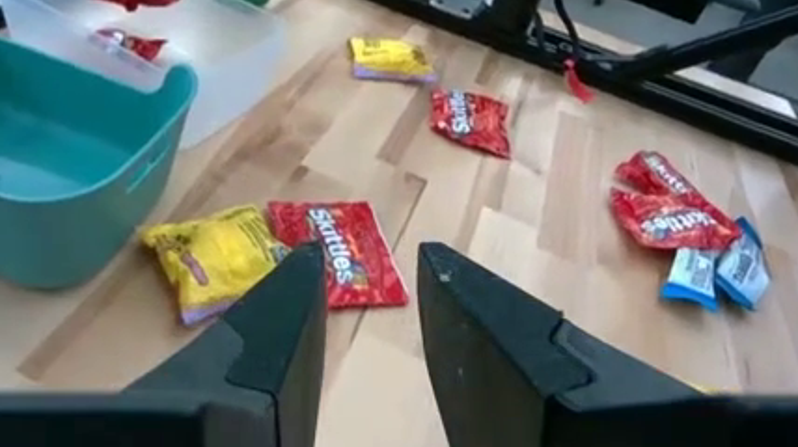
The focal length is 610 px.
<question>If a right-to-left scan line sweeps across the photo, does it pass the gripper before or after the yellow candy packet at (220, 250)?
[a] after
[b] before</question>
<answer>b</answer>
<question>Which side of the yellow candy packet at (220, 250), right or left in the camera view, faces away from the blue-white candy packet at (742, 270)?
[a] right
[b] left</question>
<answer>b</answer>
